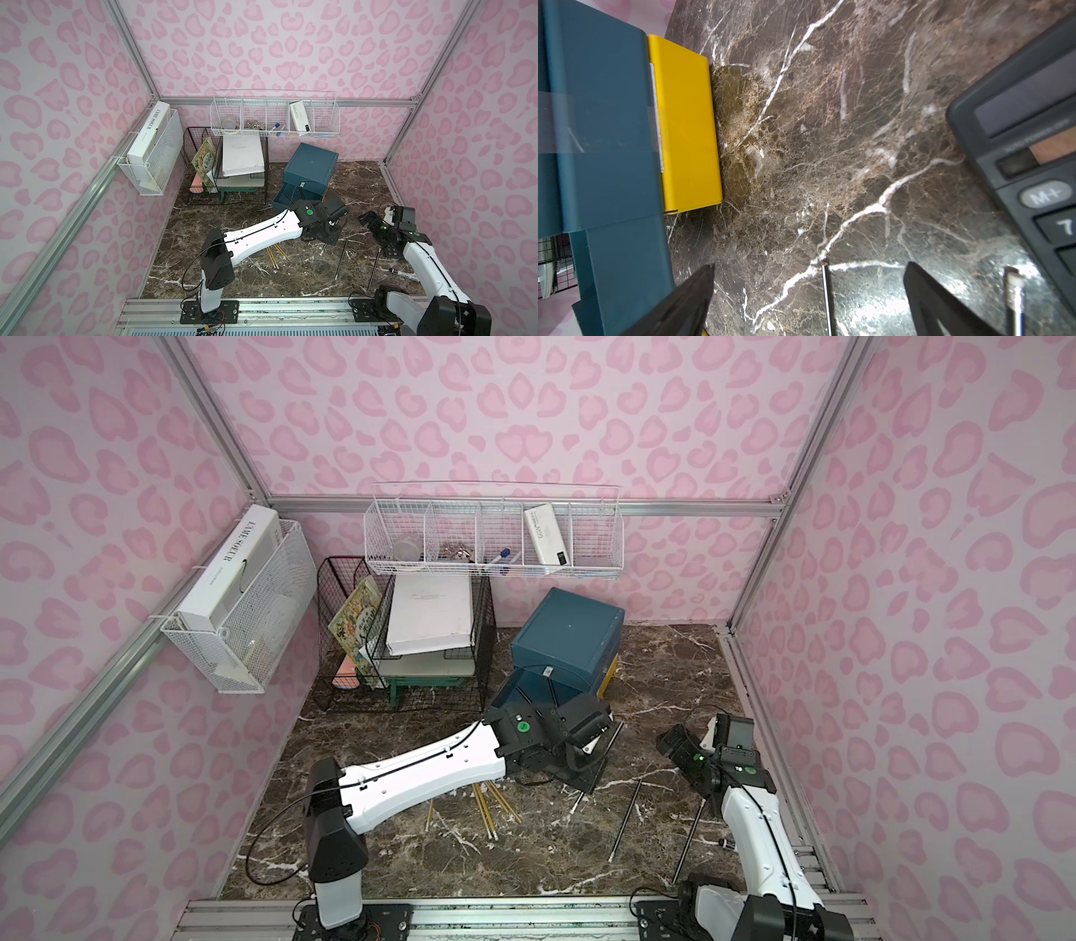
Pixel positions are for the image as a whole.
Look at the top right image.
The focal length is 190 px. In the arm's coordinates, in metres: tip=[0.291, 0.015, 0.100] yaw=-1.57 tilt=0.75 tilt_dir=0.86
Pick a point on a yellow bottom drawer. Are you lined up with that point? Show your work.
Yellow bottom drawer: at (684, 125)
Spot straight below the gripper: (864, 229)
Offset right in the picture: about -0.211 m
Offset up in the picture: about 0.100 m
Picture right, in the arm's axes = (cos(yaw), sin(yaw)) = (cos(-1.57), sin(-1.57)) = (0.001, -1.000)
Picture up, in the arm's axes = (-sin(yaw), cos(yaw)) = (1.000, 0.001)
Move = offset right * picture right + offset up * picture up = -0.211 * (0.001, -1.000) + 0.100 * (1.000, 0.001) = (0.100, 0.211) m
Goal = tip + move = (0.291, 0.015) + (0.100, 0.211) = (0.391, 0.226) m
Length of the move = sqrt(0.100^2 + 0.211^2) = 0.233 m
Lined up (within 0.02 m)? 0.233 >= 0.02, so no
